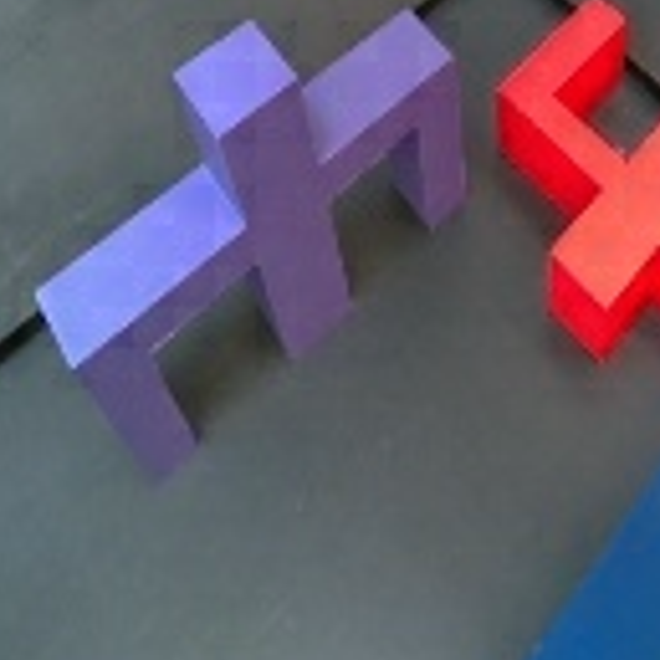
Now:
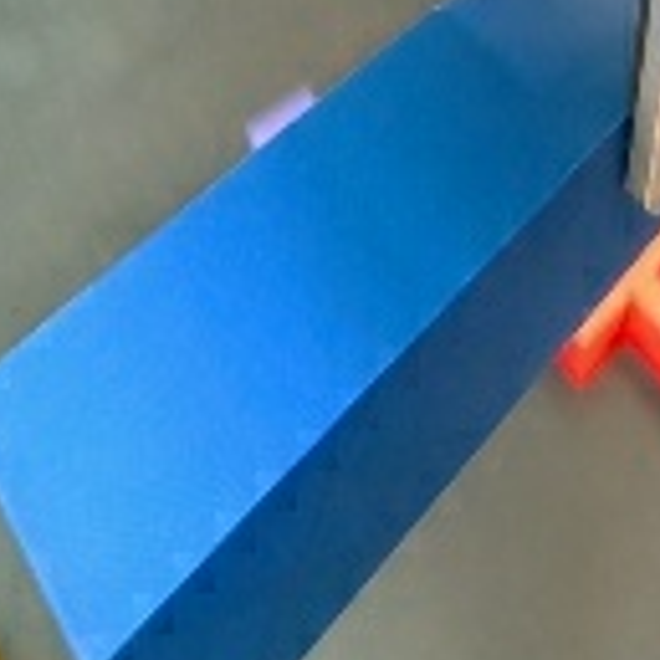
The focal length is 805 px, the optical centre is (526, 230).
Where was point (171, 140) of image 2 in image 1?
[92, 98]
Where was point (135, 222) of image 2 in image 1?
[51, 201]
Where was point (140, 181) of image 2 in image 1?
[55, 150]
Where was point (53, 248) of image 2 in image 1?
out of view
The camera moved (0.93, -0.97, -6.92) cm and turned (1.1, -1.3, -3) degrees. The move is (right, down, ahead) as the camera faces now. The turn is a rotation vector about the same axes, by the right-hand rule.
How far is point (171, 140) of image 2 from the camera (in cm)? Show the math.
In image 1: (92, 98)
Lens distortion: small, but non-square pixels can throw off triangulation
Depth: about 40.9 cm
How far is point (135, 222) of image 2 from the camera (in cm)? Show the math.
In image 1: (51, 201)
Lens distortion: small
Without the rotation = (51, 201) rotated by (-1.1, 1.3, 3) degrees = (77, 193)
Shift in x = 77 - 135 = -58 px
Pixels from centre = 77 - 526 = -449 px
Depth = (focal length * move right - pixels from centre * move ahead) / shift = (805 * 0.93 - (-449) * (-6.92)) / (-58) = (748.65 - 3107.08) / (-58) = -2358.43 / (-58) = 40.7 cm
